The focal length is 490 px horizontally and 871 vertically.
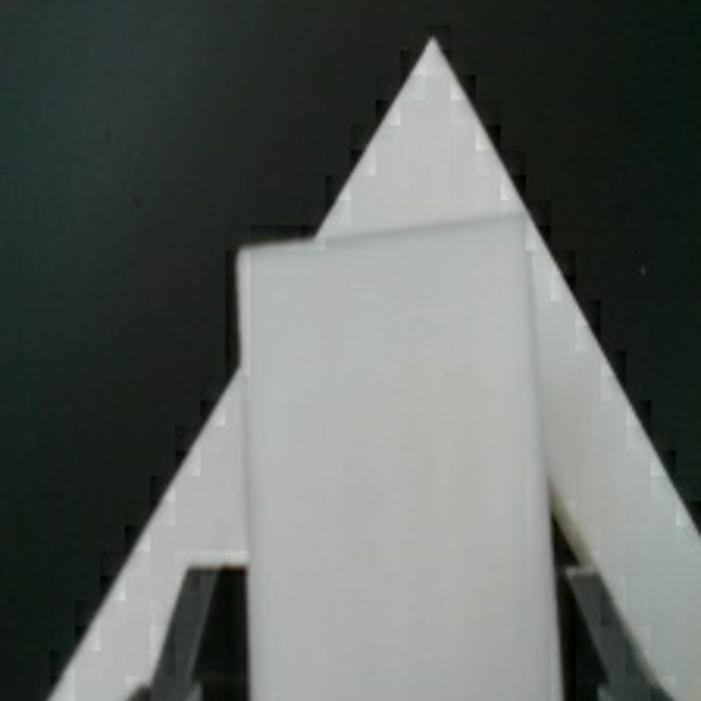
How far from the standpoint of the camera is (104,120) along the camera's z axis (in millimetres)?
150

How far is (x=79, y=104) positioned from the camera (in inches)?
5.91

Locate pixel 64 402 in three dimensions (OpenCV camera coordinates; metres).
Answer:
(-0.089, 0.010, 0.152)

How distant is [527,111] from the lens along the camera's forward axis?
0.146 meters

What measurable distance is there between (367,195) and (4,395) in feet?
0.393

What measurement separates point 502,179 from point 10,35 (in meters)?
0.147

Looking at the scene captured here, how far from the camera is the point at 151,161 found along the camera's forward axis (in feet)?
0.492

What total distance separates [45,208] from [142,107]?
35mm

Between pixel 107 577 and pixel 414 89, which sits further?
pixel 107 577

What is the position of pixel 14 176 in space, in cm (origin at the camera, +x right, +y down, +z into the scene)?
(-10.4, -2.9, 15.1)

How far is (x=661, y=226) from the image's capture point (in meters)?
0.146

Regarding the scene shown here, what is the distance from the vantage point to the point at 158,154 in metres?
0.150

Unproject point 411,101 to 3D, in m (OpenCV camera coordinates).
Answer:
(0.013, -0.033, 0.119)

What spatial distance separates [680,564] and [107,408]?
0.521 ft

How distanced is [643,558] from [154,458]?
0.443ft

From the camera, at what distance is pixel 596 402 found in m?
0.119

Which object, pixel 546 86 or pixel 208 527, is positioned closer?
pixel 208 527

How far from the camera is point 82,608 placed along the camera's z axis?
15.4cm

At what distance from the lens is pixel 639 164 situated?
14.5 centimetres

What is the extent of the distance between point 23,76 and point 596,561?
0.587 feet
